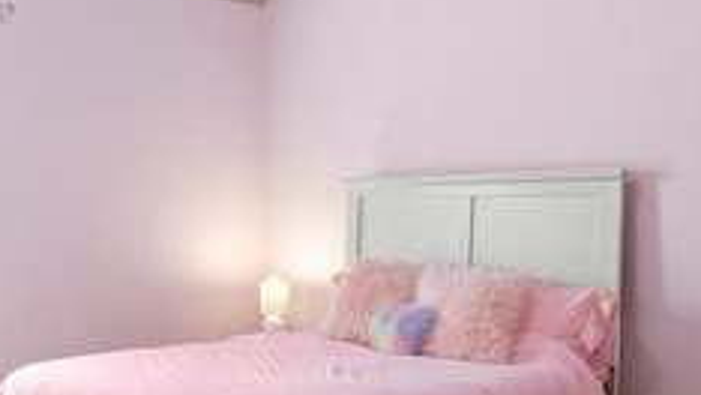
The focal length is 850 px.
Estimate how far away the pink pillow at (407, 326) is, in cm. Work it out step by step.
Endpoints: (368, 325), (435, 324)
True span ~ 27.2 cm
Apparent span = sqrt((435 - 368)**2 + (325 - 324)**2) = 67 px
Depth = focal length * true span / apparent span = 850 * 27.2 / 67 = 345.1 cm
